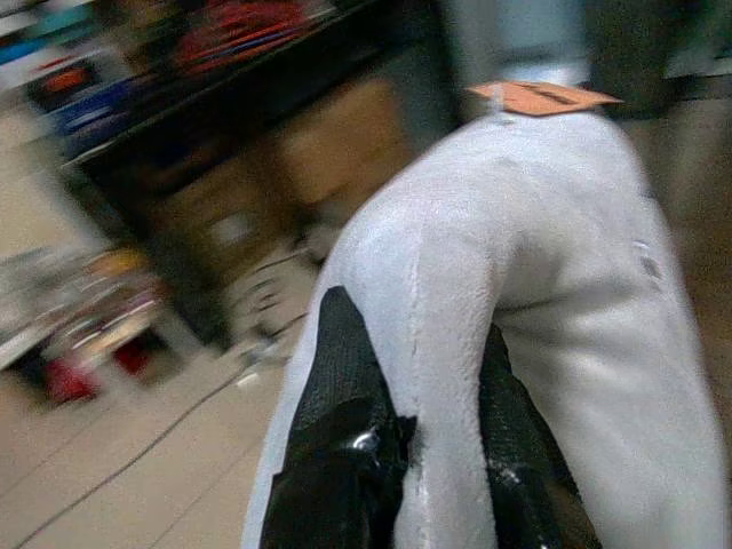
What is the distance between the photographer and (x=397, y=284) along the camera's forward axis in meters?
0.064

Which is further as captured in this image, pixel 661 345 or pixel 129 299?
pixel 129 299

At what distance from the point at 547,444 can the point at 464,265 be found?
2.5 centimetres

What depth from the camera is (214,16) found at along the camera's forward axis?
42.41 inches

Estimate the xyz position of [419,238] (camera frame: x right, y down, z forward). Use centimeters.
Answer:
(0.7, -0.4, 6.6)

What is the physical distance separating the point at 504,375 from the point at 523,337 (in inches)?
1.90

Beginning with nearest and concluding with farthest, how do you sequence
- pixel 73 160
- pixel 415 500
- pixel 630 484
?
pixel 415 500
pixel 630 484
pixel 73 160

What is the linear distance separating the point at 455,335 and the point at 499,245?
0.71 inches

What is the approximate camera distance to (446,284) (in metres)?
0.063

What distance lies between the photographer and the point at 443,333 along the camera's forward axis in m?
0.060

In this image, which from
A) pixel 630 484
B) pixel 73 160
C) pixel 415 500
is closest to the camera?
pixel 415 500

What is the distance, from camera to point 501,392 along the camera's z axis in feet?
0.204

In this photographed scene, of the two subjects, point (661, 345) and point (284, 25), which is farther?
point (284, 25)

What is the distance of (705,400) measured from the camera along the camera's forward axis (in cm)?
11.5

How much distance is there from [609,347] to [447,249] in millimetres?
65

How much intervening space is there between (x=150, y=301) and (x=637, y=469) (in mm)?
1249

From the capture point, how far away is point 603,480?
0.101m

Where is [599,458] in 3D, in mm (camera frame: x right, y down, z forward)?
(51, 42, 103)

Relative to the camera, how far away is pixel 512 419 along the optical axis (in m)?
0.060

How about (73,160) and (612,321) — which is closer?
(612,321)

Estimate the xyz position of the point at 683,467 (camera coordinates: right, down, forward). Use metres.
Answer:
(0.068, 0.043, 0.101)

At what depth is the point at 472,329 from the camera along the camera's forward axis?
0.062 metres

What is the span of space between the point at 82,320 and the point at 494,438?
1.289 m
